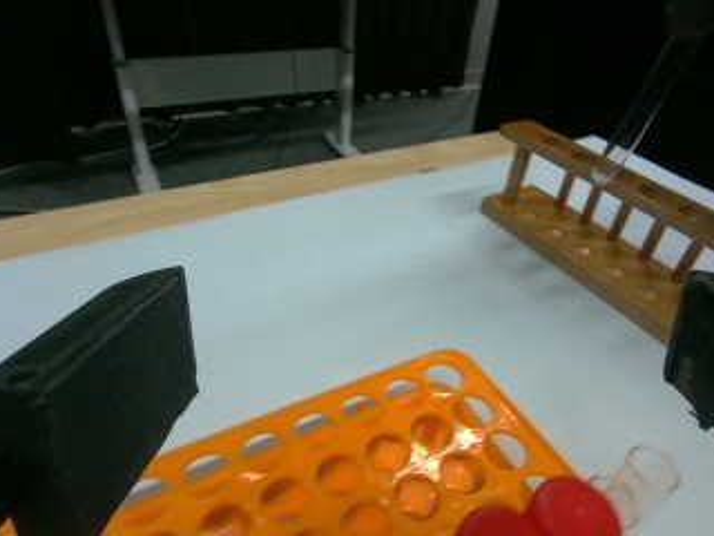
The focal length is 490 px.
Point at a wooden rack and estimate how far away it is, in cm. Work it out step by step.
Pixel: (614, 266)
Opposite edges: (614, 305), (670, 191)
Apparent size = sqrt((670 - 614)^2 + (305 - 191)^2) = 127 px
Actual size ≈ 9.0 cm
Depth = focal length * actual size / apparent size = 490 * 9.0 / 127 = 34.7 cm
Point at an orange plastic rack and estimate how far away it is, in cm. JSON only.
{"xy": [411, 447], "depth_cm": 20.3}
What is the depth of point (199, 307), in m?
0.326
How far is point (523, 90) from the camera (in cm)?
141.3
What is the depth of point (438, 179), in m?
0.505
